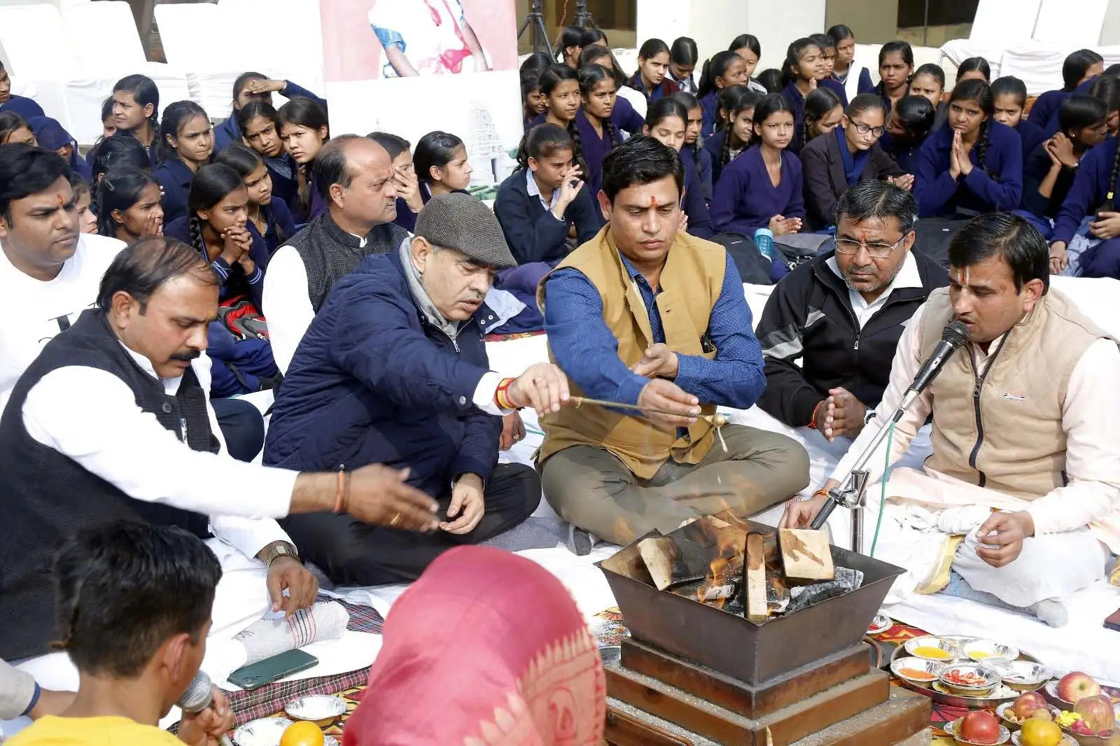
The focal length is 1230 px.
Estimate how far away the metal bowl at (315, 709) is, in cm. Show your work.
Opposite edges: (284, 709), (346, 711)
True size across the line of sight: about 14.3 cm
Size in pixels = sqrt((346 - 284)^2 + (711 - 709)^2) = 62 px
Depth = focal length * true size / size in pixels = 1230 * 14.3 / 62 = 283.7 cm
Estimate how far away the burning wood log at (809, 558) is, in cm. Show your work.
Opposite edges: (781, 555), (831, 555)
True size across the line of sight: about 10.7 cm
Size in pixels = 831 - 781 = 50 px
Depth = focal length * true size / size in pixels = 1230 * 10.7 / 50 = 263.2 cm
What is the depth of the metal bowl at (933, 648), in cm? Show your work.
Opposite edges: (904, 644), (957, 651)
True size across the line of sight: about 13.3 cm
Size in pixels = sqrt((957 - 904)^2 + (651 - 644)^2) = 53 px
Depth = focal length * true size / size in pixels = 1230 * 13.3 / 53 = 308.7 cm
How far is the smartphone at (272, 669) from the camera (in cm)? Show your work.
Opposite edges: (232, 684), (311, 654)
True size across the line of sight: about 20.7 cm
Size in pixels = sqrt((311 - 232)^2 + (684 - 654)^2) = 85 px
Depth = focal length * true size / size in pixels = 1230 * 20.7 / 85 = 299.5 cm
